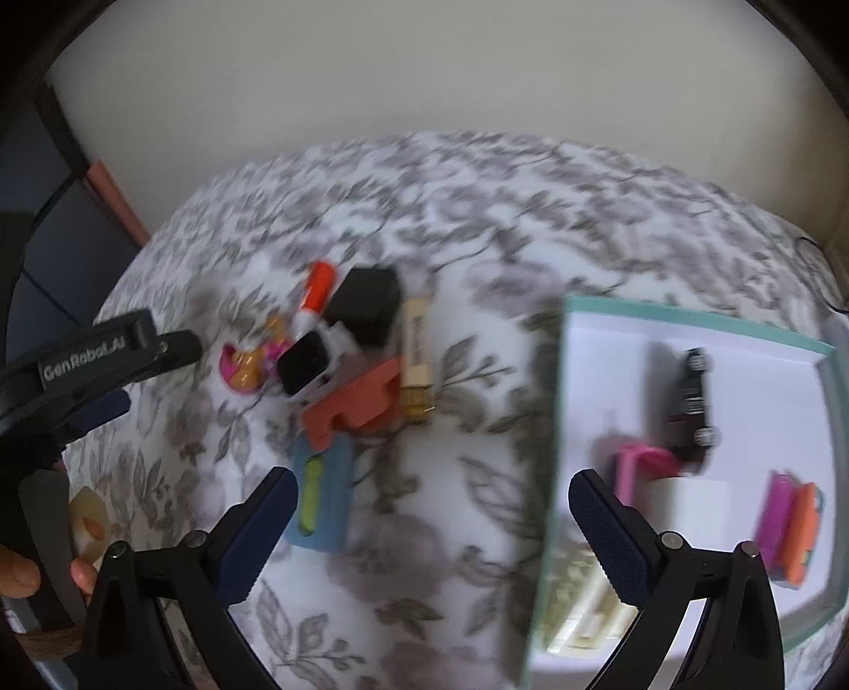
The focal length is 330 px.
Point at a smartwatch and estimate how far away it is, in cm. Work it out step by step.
Pixel: (308, 363)
Edge pixels: (281, 386), (353, 338)
Span in pixels = √((353 - 281)² + (386 - 338)²) = 87 px
Physical span ≈ 4.9 cm
Depth = focal length · physical span / span in pixels = 330 · 4.9 / 87 = 18.6 cm
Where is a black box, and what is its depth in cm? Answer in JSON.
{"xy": [366, 308], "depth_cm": 20.4}
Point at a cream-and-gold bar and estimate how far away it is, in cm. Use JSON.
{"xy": [417, 361], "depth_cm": 18.8}
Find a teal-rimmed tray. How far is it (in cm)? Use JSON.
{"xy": [690, 318], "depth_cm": 16.1}
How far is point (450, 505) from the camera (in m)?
0.166
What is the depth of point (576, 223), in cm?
24.5
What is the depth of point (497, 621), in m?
0.131
